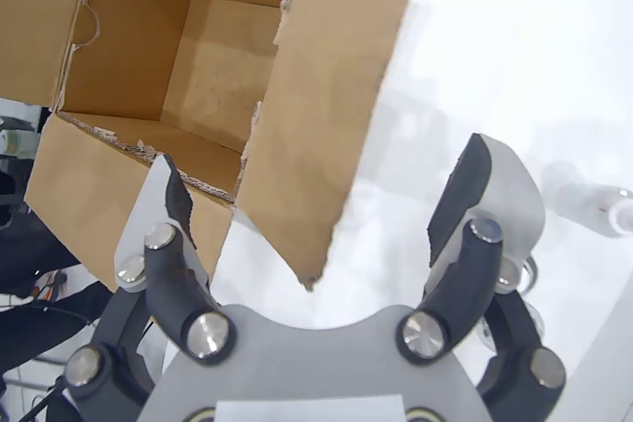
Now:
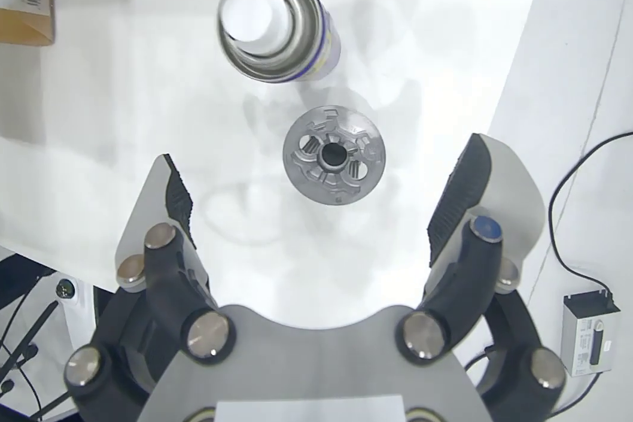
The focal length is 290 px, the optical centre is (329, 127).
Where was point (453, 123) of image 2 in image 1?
[581, 308]
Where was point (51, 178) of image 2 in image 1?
[274, 263]
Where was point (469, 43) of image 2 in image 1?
[600, 257]
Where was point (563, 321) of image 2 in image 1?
out of view
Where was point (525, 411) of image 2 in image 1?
on the gripper
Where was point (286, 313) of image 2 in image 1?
hidden
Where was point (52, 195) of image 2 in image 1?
[271, 274]
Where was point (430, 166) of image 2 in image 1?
[560, 334]
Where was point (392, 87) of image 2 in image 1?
[541, 273]
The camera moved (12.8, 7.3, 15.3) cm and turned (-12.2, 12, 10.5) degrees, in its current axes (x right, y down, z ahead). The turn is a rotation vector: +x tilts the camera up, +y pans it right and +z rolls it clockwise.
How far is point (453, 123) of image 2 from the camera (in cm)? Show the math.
Same point in image 1: (581, 308)
Lens distortion: too large to triangulate
Depth by eye: about 20.5 cm
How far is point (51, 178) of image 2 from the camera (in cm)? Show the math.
Same point in image 1: (274, 263)
Lens distortion: too large to triangulate
Depth by eye: about 26.3 cm
